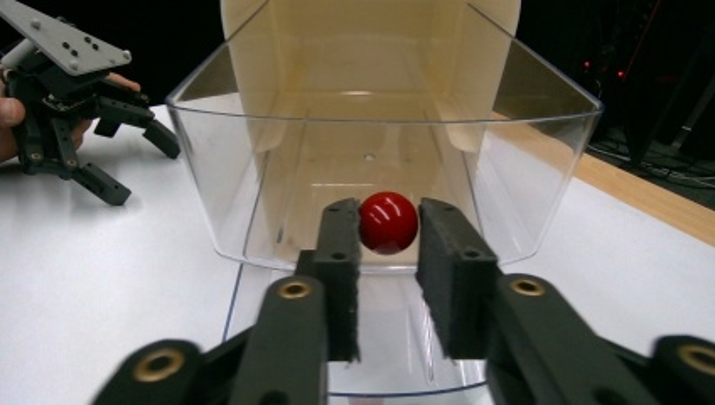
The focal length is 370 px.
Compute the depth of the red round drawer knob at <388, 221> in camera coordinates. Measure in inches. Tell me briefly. Roughly 3.9in from the viewpoint.
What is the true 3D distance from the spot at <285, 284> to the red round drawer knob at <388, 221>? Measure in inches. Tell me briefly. Best guess: 1.5in.
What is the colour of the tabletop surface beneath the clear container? The tabletop surface is white.
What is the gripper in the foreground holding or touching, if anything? A shiny red ball-shaped object
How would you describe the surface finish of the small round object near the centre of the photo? Its surface is smooth and glossy, with bright reflections.
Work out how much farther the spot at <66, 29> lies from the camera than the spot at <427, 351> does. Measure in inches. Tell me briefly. Just about 2.5in.
